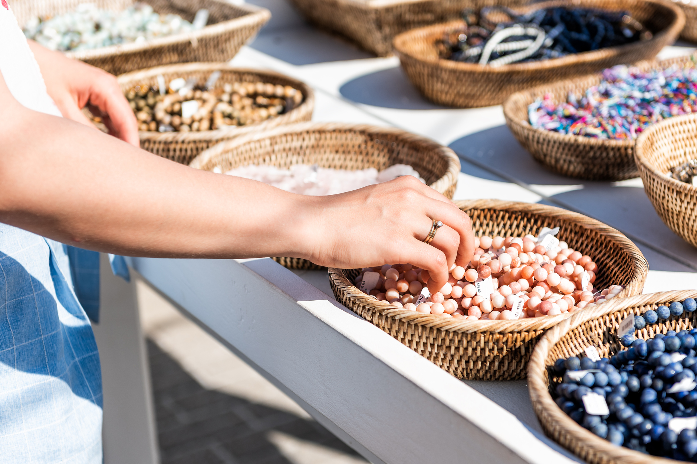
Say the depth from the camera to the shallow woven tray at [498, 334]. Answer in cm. It's roughly 102.8 cm from the lens.
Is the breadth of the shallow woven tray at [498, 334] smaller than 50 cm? Yes.
